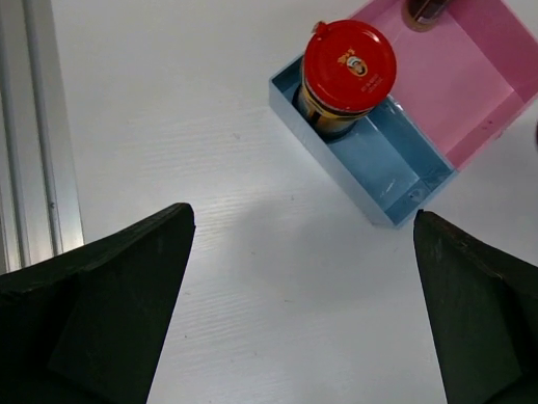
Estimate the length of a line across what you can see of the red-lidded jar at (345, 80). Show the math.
Actual size ≈ 6.0 cm
Edge pixels: (302, 64), (385, 95)
Size in pixels = √((385 - 302)² + (95 - 64)²) = 89 px
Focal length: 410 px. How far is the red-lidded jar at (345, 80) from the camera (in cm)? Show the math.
Depth = focal length × actual size / size in pixels = 410 × 6.0 / 89 = 27.6 cm
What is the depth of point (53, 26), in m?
0.394
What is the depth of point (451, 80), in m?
0.435
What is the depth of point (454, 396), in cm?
10.4
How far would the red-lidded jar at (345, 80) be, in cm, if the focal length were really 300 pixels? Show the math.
Depth = focal length × actual size / size in pixels = 300 × 6.0 / 89 = 20.2 cm
